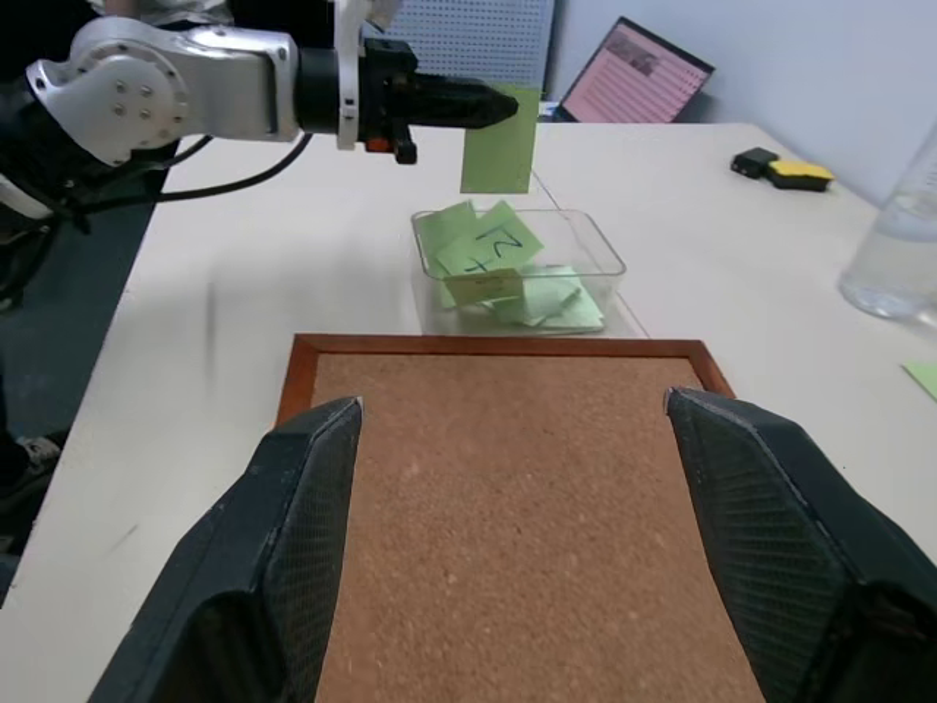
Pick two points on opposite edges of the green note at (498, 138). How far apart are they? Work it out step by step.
True span ~ 4.7 cm
Endpoints: (464, 136), (533, 142)
Apparent span = sqrt((533 - 464)**2 + (142 - 136)**2) = 69 px
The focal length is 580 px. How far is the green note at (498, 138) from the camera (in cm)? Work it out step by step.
Distance = focal length * true span / apparent span = 580 * 4.7 / 69 = 39.5 cm
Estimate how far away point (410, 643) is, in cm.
24.1
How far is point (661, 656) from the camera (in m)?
0.25
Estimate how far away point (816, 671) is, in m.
0.06
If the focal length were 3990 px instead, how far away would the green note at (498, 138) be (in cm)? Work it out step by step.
Distance = focal length * true span / apparent span = 3990 * 4.7 / 69 = 271.8 cm
